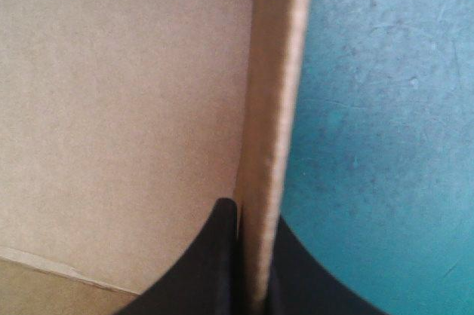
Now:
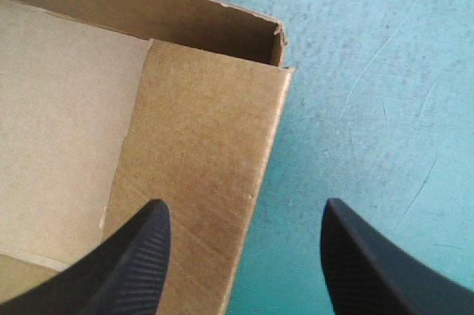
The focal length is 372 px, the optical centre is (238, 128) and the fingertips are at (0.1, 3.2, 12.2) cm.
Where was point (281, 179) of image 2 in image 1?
[341, 127]
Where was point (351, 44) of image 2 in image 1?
out of view
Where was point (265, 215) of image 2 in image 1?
[317, 182]
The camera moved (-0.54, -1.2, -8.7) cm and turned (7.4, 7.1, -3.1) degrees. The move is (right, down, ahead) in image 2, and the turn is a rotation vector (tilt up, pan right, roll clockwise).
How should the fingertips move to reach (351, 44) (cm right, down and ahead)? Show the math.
Same point in image 1: out of view, so can't triangulate
Estimated depth ~ 25.3 cm
Right of the camera = (x - centre x) * depth / focal length = (351 - 238) * 25.3 / 372 = 7.7 cm
Down from the camera = (y - centre y) * depth / focal length = (44 - 128) * 25.3 / 372 = -5.7 cm
Offset = (right, down, depth) - fingertips = (7.7, -5.7, 25.3) - (0.1, 3.2, 12.2) = (7.6, -8.9, 13.1) cm
Is that point where the fingertips would close? no
